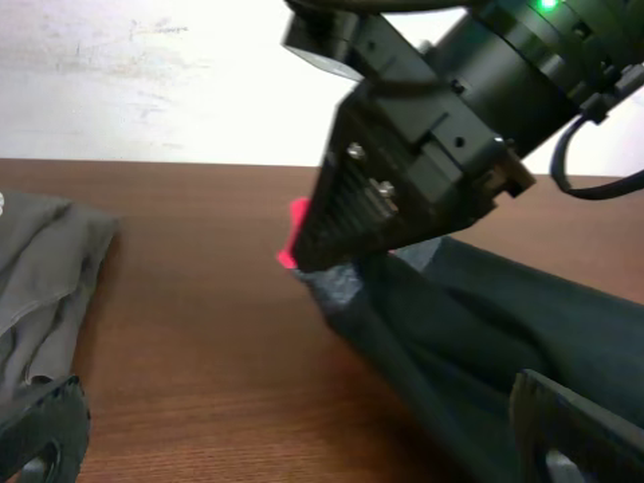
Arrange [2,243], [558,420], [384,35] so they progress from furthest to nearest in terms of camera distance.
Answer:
[2,243] > [384,35] > [558,420]

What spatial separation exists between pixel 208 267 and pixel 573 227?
0.46 metres

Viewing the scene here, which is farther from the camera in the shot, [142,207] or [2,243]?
[142,207]

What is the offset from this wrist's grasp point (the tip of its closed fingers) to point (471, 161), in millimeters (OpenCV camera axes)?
(54, -60, 50)

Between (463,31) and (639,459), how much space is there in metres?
0.14

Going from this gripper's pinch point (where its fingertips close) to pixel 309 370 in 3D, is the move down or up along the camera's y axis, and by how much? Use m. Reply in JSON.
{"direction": "down", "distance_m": 0.060}

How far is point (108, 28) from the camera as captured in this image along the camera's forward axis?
49.4 centimetres

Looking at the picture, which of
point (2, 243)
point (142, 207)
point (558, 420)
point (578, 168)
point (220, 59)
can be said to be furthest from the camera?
point (578, 168)

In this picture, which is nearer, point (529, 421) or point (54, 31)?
point (529, 421)

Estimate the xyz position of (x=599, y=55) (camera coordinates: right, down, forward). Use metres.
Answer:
(0.089, -0.060, 0.144)

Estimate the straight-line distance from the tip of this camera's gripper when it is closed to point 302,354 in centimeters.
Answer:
23.9

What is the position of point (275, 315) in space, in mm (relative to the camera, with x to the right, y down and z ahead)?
(-39, 62, 360)

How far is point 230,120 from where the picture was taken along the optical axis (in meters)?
0.58

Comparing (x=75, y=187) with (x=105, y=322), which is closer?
(x=105, y=322)

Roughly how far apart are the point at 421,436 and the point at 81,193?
17.27 inches

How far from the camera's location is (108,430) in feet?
0.84

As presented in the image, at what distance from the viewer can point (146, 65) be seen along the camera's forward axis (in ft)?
1.72

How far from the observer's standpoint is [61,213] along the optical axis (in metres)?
0.39

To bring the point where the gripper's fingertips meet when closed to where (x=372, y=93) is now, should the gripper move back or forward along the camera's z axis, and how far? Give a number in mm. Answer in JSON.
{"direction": "forward", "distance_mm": 69}

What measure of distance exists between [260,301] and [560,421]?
31.1 centimetres

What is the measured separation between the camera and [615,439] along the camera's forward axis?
6.7cm

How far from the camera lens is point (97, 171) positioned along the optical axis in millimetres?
543

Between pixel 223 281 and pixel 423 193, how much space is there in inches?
10.57

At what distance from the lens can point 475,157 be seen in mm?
144

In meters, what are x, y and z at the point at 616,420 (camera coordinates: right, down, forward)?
(0.048, 0.029, 0.072)

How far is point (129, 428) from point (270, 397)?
3.52 inches

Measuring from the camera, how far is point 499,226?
0.55 metres
